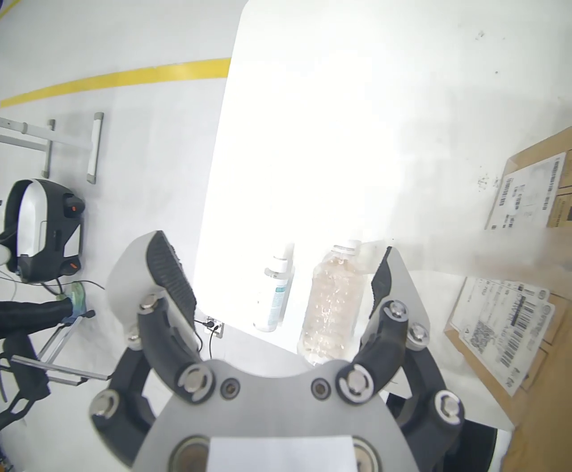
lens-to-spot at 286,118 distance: 33.6 centimetres.
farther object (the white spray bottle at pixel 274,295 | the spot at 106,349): The spot at 106,349.
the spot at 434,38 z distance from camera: 26.1 centimetres.
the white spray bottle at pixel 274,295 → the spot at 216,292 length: 13.7 centimetres.
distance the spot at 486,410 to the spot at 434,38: 51.2 centimetres.
